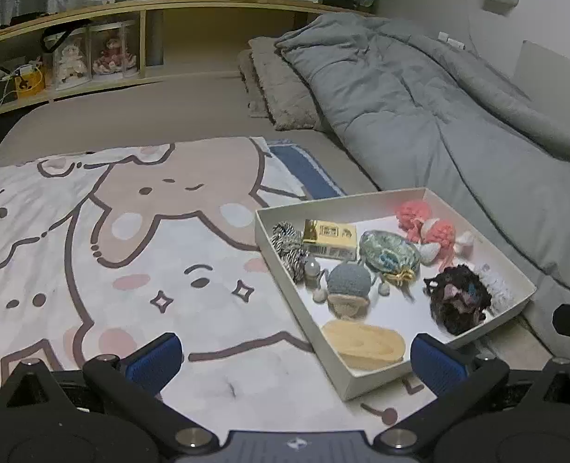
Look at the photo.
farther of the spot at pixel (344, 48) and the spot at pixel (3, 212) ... the spot at pixel (344, 48)
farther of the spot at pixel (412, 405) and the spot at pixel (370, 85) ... the spot at pixel (370, 85)
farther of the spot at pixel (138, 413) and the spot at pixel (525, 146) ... the spot at pixel (525, 146)
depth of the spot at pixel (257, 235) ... 474 mm
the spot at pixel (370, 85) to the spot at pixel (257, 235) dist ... 530 mm
